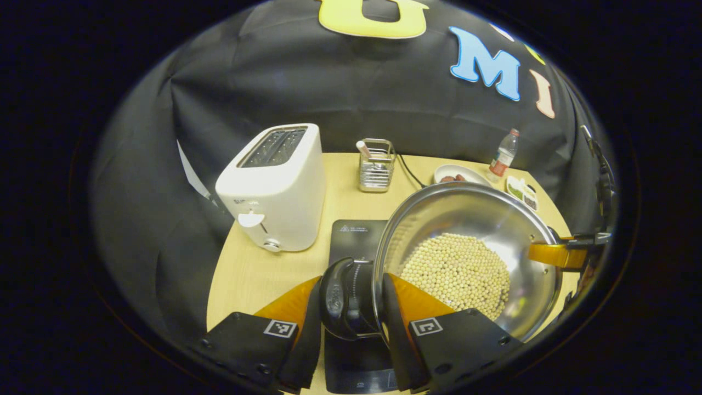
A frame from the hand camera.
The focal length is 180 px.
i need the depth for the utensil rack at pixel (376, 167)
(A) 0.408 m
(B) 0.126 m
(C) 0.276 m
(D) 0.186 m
A
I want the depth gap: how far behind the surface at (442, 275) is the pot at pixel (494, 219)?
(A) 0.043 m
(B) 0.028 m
B
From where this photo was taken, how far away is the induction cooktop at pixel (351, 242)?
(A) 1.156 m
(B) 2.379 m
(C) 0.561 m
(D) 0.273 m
D
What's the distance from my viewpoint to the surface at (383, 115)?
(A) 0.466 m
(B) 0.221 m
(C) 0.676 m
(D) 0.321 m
A
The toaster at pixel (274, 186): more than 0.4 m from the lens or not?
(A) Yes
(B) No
B
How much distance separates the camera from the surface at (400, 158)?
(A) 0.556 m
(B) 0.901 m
A
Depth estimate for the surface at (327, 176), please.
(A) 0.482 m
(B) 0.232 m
A
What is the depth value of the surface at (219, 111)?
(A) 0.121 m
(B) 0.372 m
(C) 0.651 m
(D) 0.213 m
B
